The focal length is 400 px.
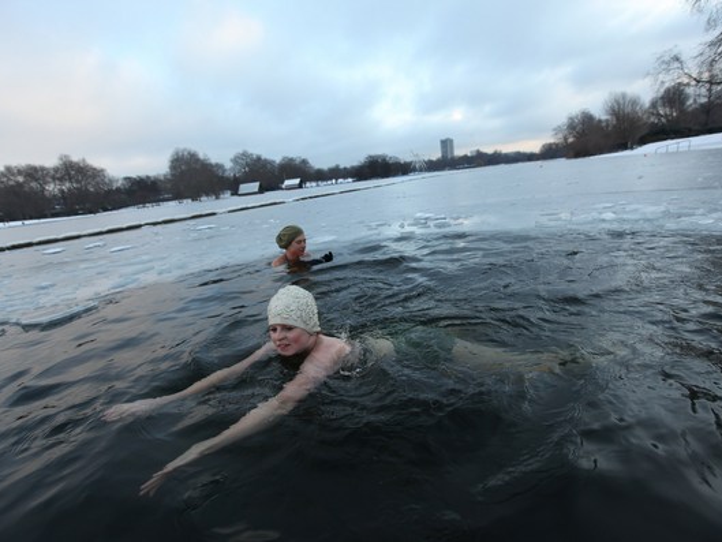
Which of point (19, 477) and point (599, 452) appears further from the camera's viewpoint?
point (19, 477)

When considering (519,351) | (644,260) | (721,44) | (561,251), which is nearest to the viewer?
(519,351)

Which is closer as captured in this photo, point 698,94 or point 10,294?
point 10,294

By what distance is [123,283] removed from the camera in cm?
860

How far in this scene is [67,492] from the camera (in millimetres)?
2396

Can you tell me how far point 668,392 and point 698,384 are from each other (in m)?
0.23

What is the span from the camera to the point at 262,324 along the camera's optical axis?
5.06 metres

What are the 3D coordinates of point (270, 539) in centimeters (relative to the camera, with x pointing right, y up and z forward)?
(-41, -123, 185)

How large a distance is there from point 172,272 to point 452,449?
8.47m

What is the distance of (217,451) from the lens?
254cm

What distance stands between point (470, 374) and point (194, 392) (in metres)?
2.23

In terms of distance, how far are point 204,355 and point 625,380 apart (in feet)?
12.3

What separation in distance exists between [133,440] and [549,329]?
3.50 metres

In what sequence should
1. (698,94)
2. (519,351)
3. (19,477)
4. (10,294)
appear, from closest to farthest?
1. (19,477)
2. (519,351)
3. (10,294)
4. (698,94)

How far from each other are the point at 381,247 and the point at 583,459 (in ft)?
24.6

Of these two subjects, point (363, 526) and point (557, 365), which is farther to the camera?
point (557, 365)

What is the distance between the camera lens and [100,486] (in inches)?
94.4

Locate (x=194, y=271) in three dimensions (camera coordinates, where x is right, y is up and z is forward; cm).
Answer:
(-371, 0, 913)

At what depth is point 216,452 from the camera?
8.29ft

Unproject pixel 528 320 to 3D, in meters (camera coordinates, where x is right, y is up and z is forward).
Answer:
(1.71, -0.50, 4.01)

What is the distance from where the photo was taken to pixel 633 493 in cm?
182

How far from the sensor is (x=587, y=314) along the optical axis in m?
3.84

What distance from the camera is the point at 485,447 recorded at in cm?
229
